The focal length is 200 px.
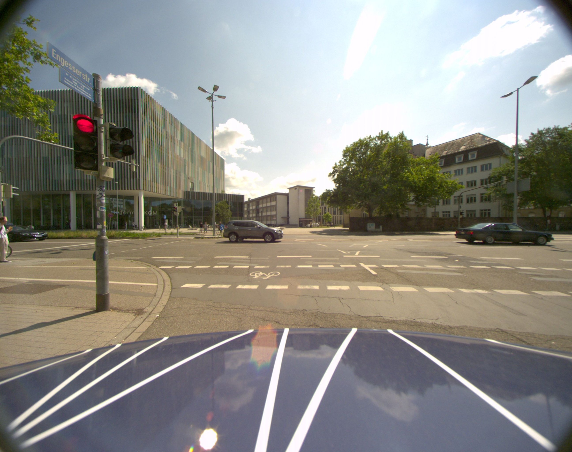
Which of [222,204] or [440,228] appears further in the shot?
[222,204]

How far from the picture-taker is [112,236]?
64.4 feet

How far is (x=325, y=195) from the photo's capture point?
3524 centimetres

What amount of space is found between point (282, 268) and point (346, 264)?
8.65ft

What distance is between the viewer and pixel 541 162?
31.4 meters

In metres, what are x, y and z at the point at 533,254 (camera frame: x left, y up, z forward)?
(-13.79, -1.46, 11.25)

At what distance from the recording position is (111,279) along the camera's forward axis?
5.97 metres

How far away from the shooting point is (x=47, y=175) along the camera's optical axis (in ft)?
133

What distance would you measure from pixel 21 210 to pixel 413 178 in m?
80.6

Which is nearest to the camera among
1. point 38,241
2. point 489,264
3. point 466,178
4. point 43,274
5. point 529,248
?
point 43,274

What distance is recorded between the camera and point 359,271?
274 inches

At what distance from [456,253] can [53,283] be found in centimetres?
1693

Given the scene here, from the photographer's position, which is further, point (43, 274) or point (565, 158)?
point (565, 158)

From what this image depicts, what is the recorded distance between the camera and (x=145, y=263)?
8.69m

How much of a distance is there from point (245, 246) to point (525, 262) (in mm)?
14214

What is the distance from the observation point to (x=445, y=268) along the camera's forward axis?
7585 millimetres

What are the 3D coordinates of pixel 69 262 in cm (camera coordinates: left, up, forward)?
(996, -157, 919)

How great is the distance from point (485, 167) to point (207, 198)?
66.4 meters

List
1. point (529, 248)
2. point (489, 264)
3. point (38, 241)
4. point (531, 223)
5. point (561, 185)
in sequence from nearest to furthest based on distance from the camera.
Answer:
point (489, 264) < point (529, 248) < point (38, 241) < point (561, 185) < point (531, 223)

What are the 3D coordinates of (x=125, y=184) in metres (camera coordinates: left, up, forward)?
(32.00, 8.56, 39.62)

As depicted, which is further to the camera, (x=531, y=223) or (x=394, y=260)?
(x=531, y=223)

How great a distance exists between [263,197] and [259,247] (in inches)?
2490

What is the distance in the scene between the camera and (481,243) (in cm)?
1287
